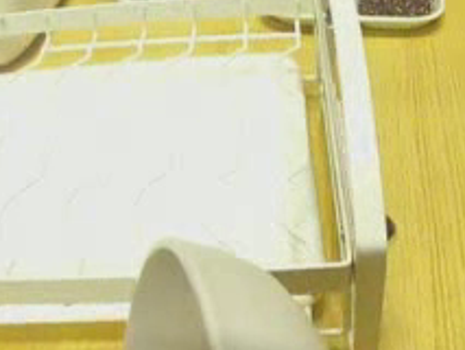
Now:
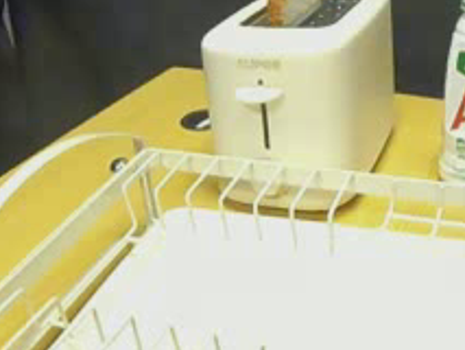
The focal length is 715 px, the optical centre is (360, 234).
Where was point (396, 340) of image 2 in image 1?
[64, 177]
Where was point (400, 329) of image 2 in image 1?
[69, 166]
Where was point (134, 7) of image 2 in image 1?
out of view
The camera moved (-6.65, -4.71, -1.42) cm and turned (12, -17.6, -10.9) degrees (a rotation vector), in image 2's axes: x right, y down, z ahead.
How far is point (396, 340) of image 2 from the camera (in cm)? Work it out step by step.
In image 1: (64, 177)
Lens distortion: too large to triangulate
Depth by eye ≈ 44.1 cm
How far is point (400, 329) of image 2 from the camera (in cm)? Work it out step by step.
In image 1: (69, 166)
Lens distortion: too large to triangulate
Depth by eye ≈ 45.2 cm
